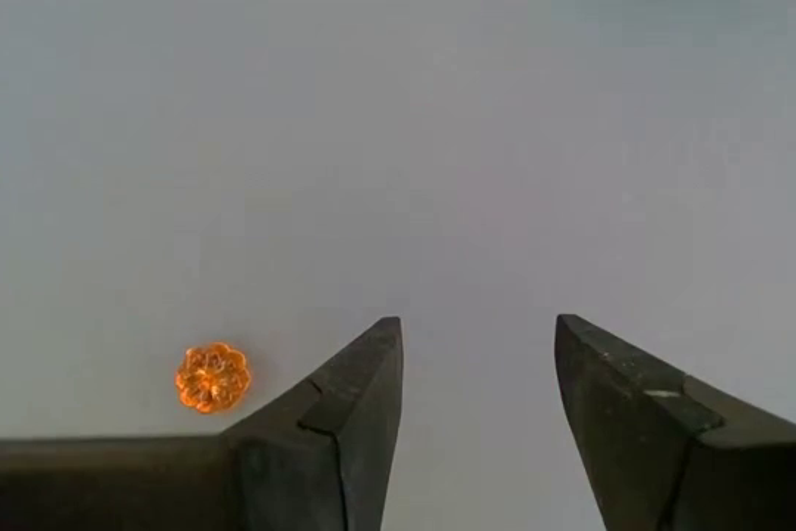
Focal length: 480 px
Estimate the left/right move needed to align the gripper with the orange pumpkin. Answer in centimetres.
8.4 cm to the left
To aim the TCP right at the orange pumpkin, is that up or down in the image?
down
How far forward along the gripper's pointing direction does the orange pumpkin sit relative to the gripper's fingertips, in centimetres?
4.0 cm
